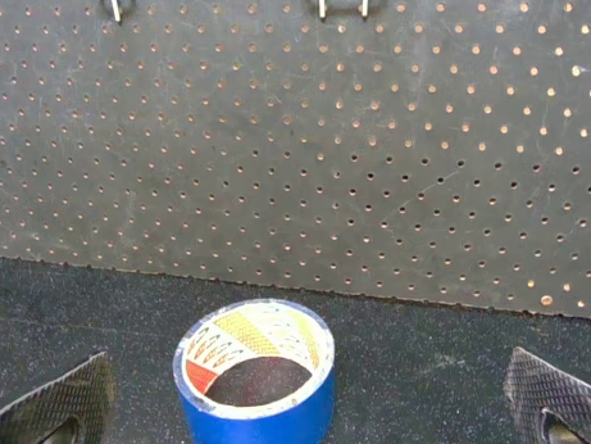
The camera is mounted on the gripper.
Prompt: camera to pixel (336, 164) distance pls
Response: Close to 316 mm.

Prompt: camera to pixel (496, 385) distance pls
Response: Close to 268 mm.

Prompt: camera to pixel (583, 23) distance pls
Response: Close to 248 mm.

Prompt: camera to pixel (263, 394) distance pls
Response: Close to 272 mm.

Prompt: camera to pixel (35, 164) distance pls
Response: Close to 378 mm.

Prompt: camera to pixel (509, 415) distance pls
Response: Close to 250 mm.

